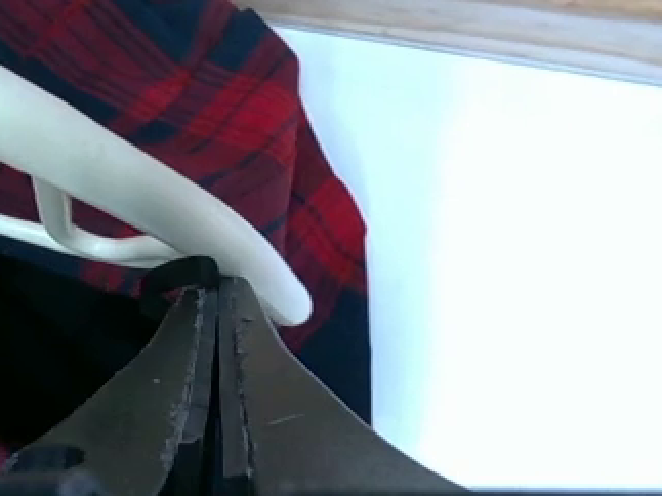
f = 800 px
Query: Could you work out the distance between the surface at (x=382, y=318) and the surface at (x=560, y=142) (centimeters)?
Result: 12.9
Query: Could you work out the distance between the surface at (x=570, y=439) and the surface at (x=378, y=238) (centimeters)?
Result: 12.1
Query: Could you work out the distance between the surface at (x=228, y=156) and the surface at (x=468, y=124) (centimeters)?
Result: 13.4
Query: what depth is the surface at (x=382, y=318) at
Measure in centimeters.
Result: 36.4
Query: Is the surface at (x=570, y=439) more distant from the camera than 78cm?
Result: Nope.
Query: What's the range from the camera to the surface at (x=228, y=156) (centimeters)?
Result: 33.2
